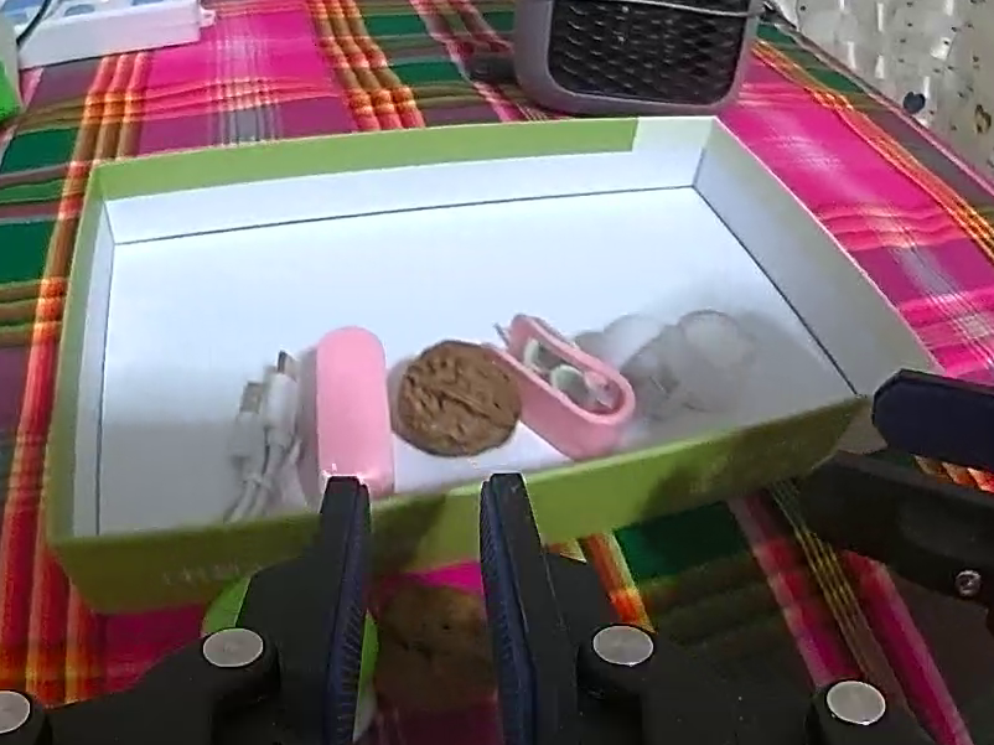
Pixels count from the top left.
If a reach ended at the pink clip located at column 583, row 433 instead of the white power strip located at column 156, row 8, which way must the arm go to fix it, right or left?
A) left
B) right
-> A)
Going from the top of the image toward the bottom, which do you get to later: the pink clip or the white power strip?
A) the pink clip
B) the white power strip
-> A)
To nest the pink clip onto the white power strip, which horizontal direction must the pink clip move as the camera sees it: right or left?
A) right
B) left
-> B)
If two balls were rolled at equal speed straight from the camera, one to the white power strip and one to the pink clip, which object would be hit first, the pink clip or the white power strip?
A) the pink clip
B) the white power strip
-> A)
If a cord tied at the lens exactly reached the white power strip, would it be too short for the pink clip?
A) yes
B) no
-> B)
